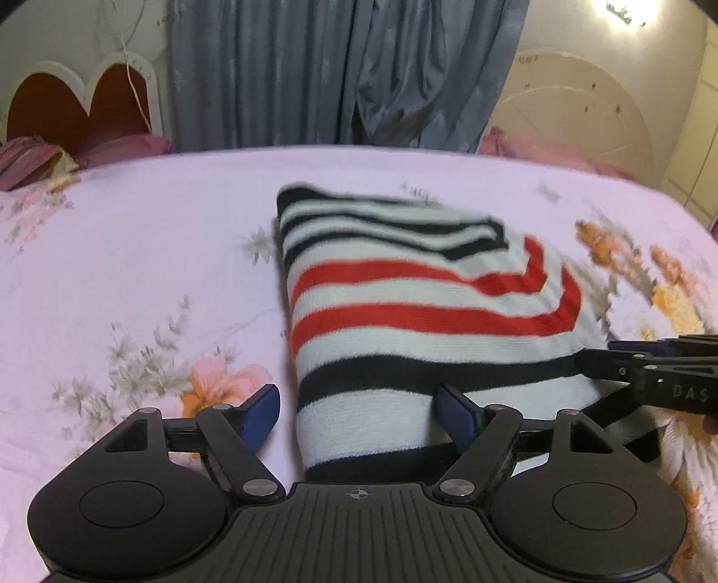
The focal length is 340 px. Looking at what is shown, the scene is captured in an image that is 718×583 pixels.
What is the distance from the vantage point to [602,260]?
32.8 cm

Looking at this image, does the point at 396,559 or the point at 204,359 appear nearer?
the point at 396,559

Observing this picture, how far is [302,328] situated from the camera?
0.563 feet

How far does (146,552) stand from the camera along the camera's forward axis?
36mm

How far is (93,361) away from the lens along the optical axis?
0.579ft

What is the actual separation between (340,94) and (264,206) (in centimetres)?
117.9

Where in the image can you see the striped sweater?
(418, 323)

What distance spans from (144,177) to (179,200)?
108mm

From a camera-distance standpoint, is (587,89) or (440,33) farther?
(587,89)

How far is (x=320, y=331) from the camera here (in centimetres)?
16.5

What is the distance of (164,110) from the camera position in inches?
43.11

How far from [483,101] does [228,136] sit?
1102mm

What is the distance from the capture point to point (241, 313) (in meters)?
0.226

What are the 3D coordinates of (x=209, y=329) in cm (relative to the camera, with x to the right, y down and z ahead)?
(-10.2, 1.4, 21.2)

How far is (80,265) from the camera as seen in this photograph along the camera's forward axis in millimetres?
234

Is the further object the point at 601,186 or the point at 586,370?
the point at 601,186

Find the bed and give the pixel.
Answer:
(135,251)

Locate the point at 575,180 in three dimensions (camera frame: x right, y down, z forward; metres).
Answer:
(0.392, -0.234, 0.484)

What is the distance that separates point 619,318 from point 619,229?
229 mm
